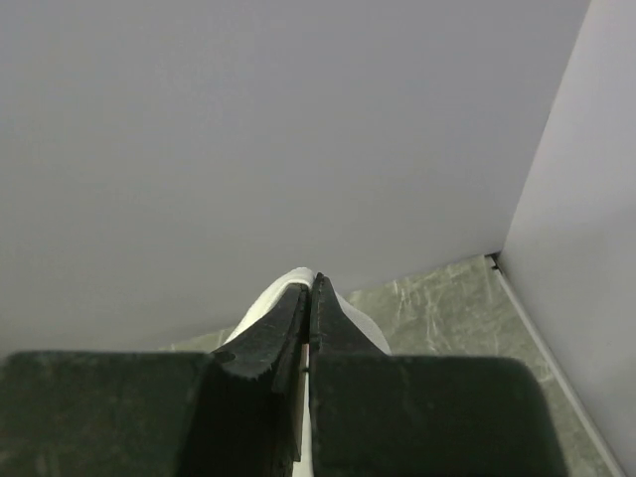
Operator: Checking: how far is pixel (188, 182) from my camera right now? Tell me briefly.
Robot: Pixel (188, 182) has a depth from the camera of 0.431 m.
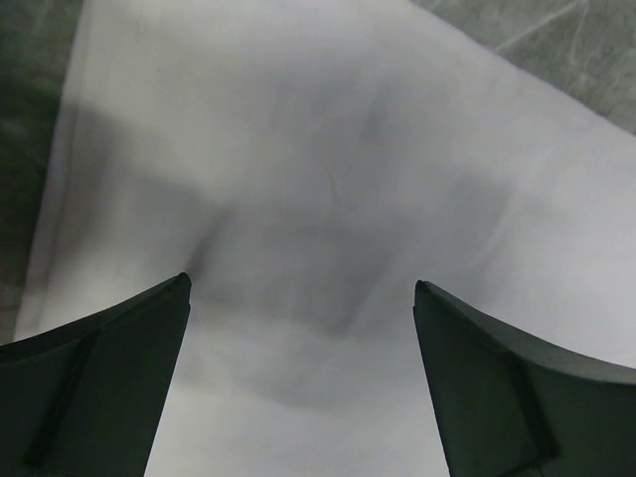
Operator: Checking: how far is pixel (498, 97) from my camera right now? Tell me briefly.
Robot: Pixel (498, 97) has a depth from the camera of 0.143 m.
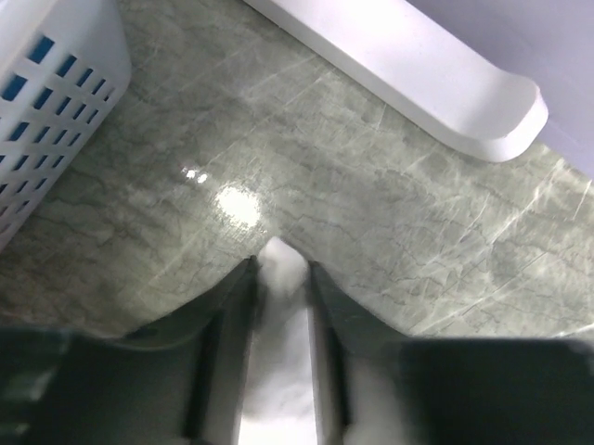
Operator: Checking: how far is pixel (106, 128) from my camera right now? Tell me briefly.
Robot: Pixel (106, 128) has a depth from the camera of 0.156 m.
